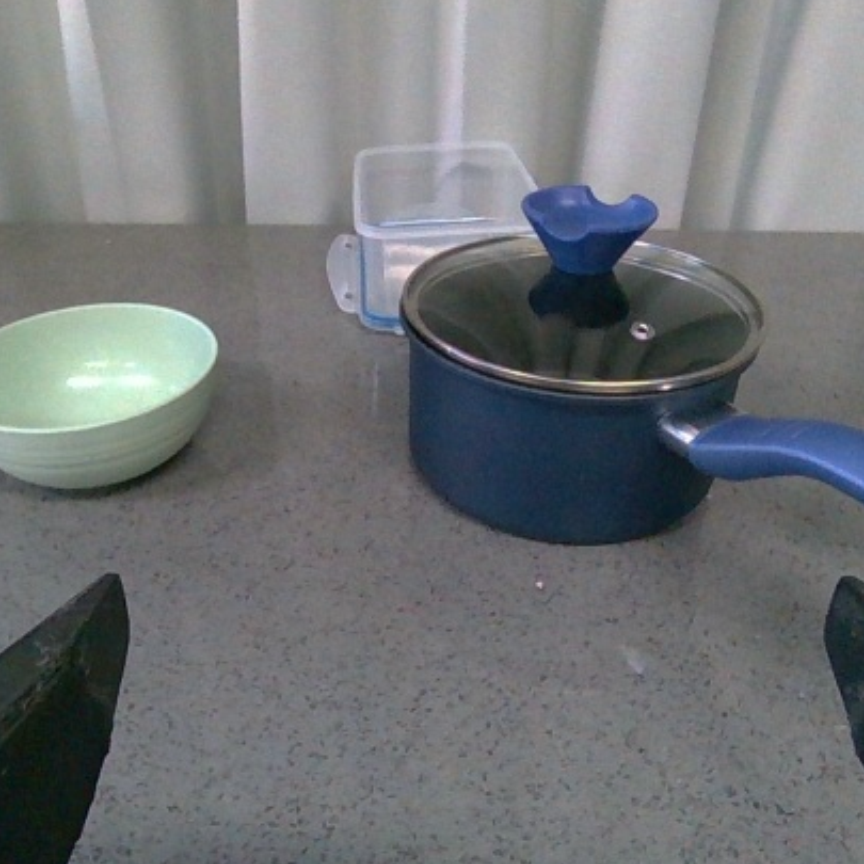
<question>How far is the green bowl near (84, 395) in front of your fingers, counting only the gripper's forward direction in cm?</question>
<answer>34.8 centimeters</answer>
<question>What is the current distance between the fingertips and the pot near (615, 417) in cm?</question>
<answer>26.3 centimeters</answer>
<question>Compared with the jaws, is the green bowl near (84, 395) on the left or the right?</question>
<answer>Left</answer>
